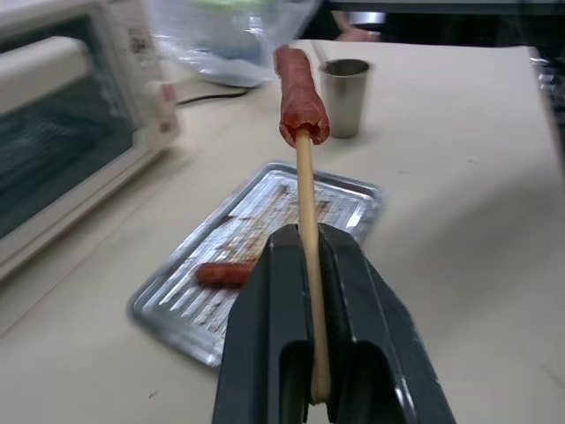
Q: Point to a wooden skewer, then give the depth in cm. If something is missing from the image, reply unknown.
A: (307, 238), 8.7 cm
